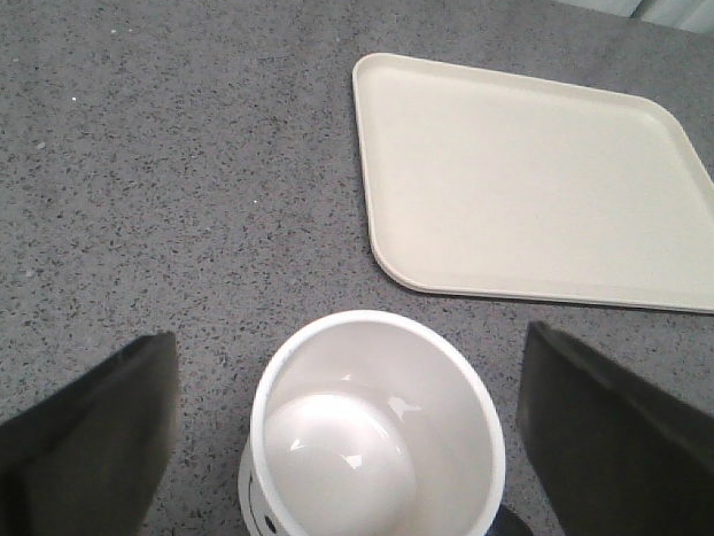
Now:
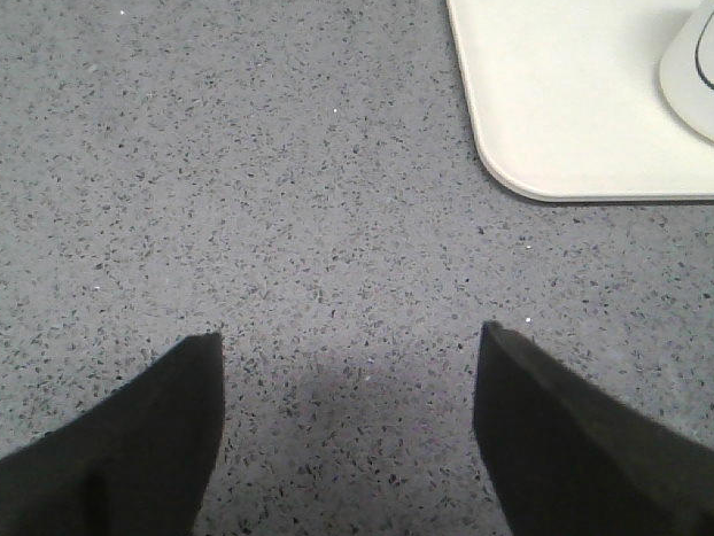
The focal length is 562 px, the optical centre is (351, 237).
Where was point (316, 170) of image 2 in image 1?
[233, 251]
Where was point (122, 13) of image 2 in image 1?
[73, 99]
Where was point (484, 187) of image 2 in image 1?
[374, 277]
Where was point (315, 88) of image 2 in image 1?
[239, 181]
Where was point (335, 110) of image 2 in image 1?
[255, 201]
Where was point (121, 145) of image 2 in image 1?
[59, 215]
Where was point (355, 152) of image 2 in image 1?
[269, 238]
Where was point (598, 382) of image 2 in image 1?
hidden
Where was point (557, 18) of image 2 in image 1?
[444, 143]
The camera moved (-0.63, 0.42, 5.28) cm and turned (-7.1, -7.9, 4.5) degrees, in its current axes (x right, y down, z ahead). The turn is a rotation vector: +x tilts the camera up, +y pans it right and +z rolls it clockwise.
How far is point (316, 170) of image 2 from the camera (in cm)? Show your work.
In image 1: (233, 251)
Lens distortion: small
With the camera's turn undone = (233, 251) rotated by (7.1, 7.9, -4.5) degrees = (311, 188)
Shift in y = 188 - 170 = 18 px
Pixels from centre = 188 - 237 = -49 px
Depth = (focal length * move down - pixels from centre * move ahead) / shift = (562 * 0.42 - (-49) * 5.28) / 18 = (236.04 - (-258.72)) / 18 = 494.76 / 18 = 27.5 cm
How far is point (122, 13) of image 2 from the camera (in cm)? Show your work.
In image 1: (73, 99)
Lens distortion: small
With the camera's turn undone = (73, 99) rotated by (7.1, 7.9, -4.5) degrees = (144, 52)
Shift in y = 52 - 13 = 39 px
Pixels from centre = 52 - 237 = -185 px
Depth = (focal length * move down - pixels from centre * move ahead) / shift = (562 * 0.42 - (-185) * 5.28) / 39 = (236.04 - (-976.8)) / 39 = 1212.84 / 39 = 31.1 cm
